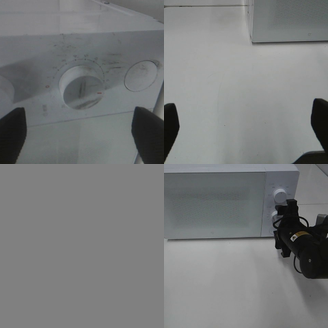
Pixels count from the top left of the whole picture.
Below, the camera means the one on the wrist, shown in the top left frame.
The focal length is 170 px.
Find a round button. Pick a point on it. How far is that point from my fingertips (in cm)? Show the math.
Where the fingertips would meet: at (78, 119), depth ≈ 12.0 cm
Round button: at (141, 76), depth ≈ 16.6 cm
Ahead = object depth - fingertip depth = 16.6 - 12.0 = 4.6 cm
Right of the fingertips ≈ 6.0 cm
Down from the fingertips ≈ -3.0 cm
Distance = √(ahead² + right² + down²) = √(4.6² + 6.0² + (-3.0)²) = 8.1 cm
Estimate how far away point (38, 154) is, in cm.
19.0
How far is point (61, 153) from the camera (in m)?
0.199
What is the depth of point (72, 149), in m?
0.201
